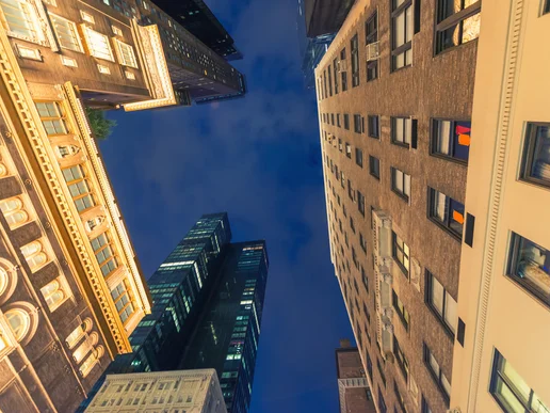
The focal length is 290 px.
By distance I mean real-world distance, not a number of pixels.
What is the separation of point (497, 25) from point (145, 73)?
126 feet

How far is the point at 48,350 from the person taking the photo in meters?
17.5

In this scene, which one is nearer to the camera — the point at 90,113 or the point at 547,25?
the point at 547,25

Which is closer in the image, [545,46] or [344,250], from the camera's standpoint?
[545,46]

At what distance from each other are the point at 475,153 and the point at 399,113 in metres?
7.34

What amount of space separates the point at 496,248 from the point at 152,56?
4286 cm

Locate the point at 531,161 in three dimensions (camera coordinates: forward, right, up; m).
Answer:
(8.08, 6.93, 1.22)

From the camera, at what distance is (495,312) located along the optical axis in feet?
33.5

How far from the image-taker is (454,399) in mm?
13487

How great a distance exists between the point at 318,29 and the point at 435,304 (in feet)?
222

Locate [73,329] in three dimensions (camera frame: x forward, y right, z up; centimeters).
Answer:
(1937, -1379, -835)

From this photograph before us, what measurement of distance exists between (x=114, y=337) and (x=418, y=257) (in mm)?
23108

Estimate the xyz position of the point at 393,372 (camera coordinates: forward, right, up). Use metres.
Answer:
(23.78, 9.57, -13.44)

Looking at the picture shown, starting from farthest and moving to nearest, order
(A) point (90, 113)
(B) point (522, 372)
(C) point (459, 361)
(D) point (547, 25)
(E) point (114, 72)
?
(A) point (90, 113)
(E) point (114, 72)
(C) point (459, 361)
(B) point (522, 372)
(D) point (547, 25)

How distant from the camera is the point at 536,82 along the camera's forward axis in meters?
7.18

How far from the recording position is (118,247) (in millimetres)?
24812

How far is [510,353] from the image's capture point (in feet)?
31.3

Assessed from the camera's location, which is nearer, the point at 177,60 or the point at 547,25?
the point at 547,25

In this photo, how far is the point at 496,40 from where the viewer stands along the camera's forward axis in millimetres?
8399

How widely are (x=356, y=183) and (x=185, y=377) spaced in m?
65.9

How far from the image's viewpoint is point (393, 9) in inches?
645

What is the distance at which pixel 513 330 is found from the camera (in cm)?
932

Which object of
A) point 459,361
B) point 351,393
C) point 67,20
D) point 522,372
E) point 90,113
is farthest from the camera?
point 351,393
